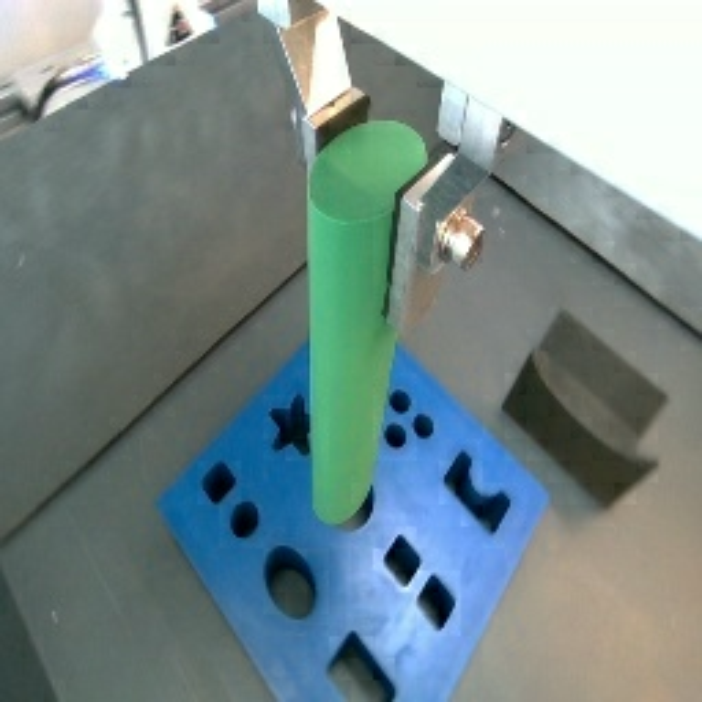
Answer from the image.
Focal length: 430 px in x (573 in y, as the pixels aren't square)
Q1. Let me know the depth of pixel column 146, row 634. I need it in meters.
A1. 0.343 meters

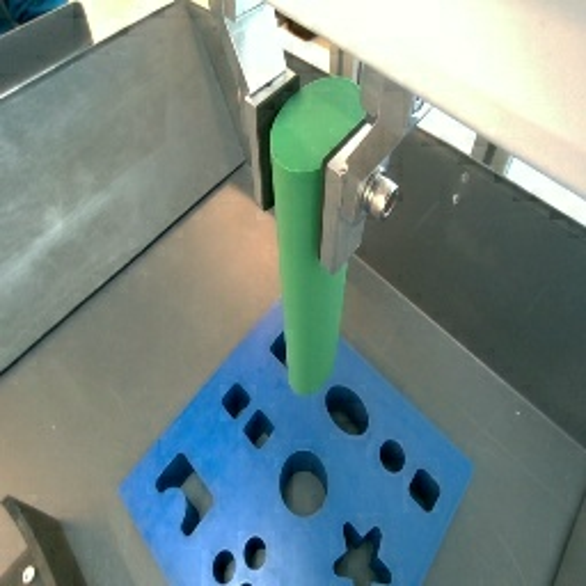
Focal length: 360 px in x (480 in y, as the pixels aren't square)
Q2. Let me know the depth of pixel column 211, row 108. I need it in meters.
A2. 0.561 meters

